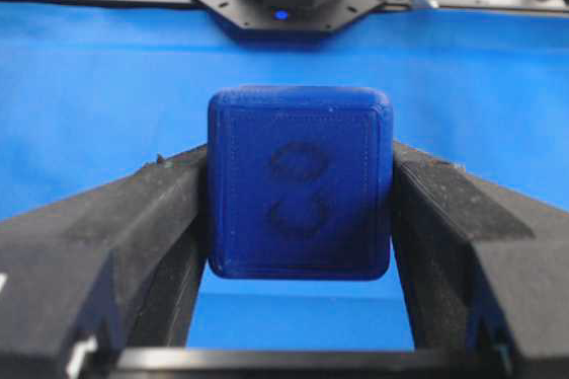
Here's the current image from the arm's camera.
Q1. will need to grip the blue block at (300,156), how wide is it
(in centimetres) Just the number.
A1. 3.9

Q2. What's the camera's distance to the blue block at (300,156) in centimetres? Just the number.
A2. 13.5

